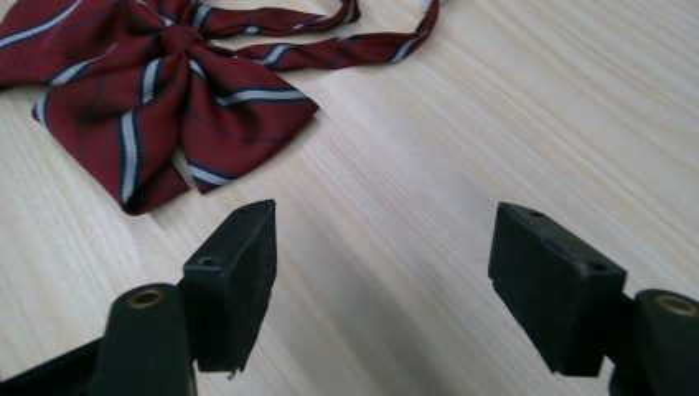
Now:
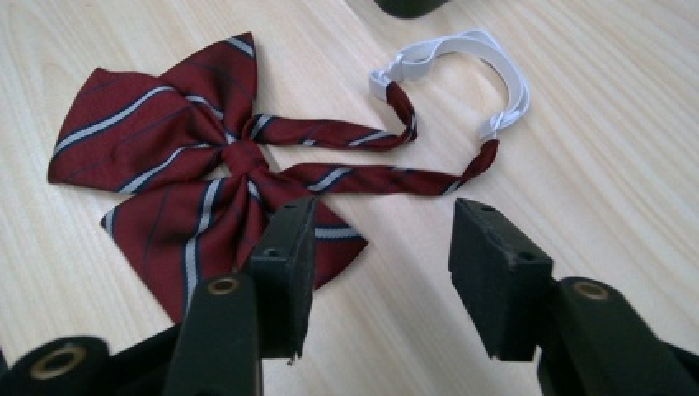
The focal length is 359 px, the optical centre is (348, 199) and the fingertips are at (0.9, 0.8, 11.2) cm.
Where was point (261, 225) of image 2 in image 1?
[207, 99]
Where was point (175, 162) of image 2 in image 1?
[112, 52]
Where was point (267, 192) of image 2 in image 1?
[211, 66]
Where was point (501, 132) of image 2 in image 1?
[442, 5]
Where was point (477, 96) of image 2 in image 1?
out of view
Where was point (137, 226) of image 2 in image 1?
[70, 111]
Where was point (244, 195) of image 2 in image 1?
[186, 70]
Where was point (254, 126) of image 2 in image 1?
[195, 15]
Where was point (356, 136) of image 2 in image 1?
[298, 21]
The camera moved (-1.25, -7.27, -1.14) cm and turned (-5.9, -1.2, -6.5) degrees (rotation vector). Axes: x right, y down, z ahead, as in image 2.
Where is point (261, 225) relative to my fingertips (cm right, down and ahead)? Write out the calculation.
Match in image 1: (207, 99)
Lens distortion: small
Corrected for the turn = (207, 99) rotated by (5.9, 1.2, 6.5) degrees = (225, 43)
Disparity in y = 43 - 225 = -182 px
Pixels from centre = 43 - 199 = -156 px
Depth = (focal length * move down - pixels from centre * move ahead) / disparity = (359 * (-7.27) - (-156) * (-1.14)) / (-182) = (-2609.93 - 177.84) / (-182) = -2787.77 / (-182) = 15.3 cm
Right of the camera = (x - centre x) * depth / focal length = (261 - 348) * 15.3 / 359 = -3.7 cm
Down from the camera = (y - centre y) * depth / focal length = (225 - 199) * 15.3 / 359 = 1.1 cm
Offset = (right, down, depth) - fingertips = (-3.7, 1.1, 15.3) - (0.9, 0.8, 11.2) = (-4.6, 0.3, 4.1) cm
Between the fingers? no
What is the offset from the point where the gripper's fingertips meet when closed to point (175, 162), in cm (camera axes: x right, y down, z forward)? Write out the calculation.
Match in image 1: (112, 52)
Lens distortion: small
Corrected for the turn = (112, 52) rotated by (5.9, 1.2, 6.5) degrees = (131, -18)
Disparity in y = -18 - 162 = -180 px
Pixels from centre = -18 - 199 = -217 px
Depth = (focal length * move down - pixels from centre * move ahead) / disparity = (359 * (-7.27) - (-217) * (-1.14)) / (-180) = (-2609.93 - 247.38) / (-180) = -2857.31 / (-180) = 15.9 cm
Right of the camera = (x - centre x) * depth / focal length = (175 - 348) * 15.9 / 359 = -7.7 cm
Down from the camera = (y - centre y) * depth / focal length = (162 - 199) * 15.9 / 359 = -1.6 cm
Offset = (right, down, depth) - fingertips = (-7.7, -1.6, 15.9) - (0.9, 0.8, 11.2) = (-8.6, -2.4, 4.7) cm
Between the fingers? no
